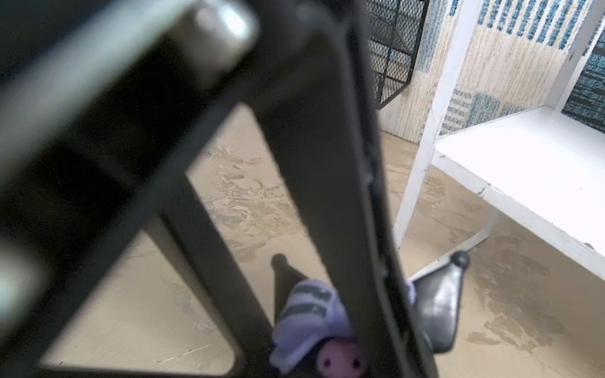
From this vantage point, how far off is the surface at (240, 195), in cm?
Around 46.1 centimeters

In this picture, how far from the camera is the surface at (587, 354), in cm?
Around 29.9 centimeters

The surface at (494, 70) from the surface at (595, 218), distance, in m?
Around 0.426 meters

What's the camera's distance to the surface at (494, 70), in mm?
Around 550 millimeters

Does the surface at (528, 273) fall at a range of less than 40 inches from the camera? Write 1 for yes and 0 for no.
1

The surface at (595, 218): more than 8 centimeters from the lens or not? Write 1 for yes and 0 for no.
1

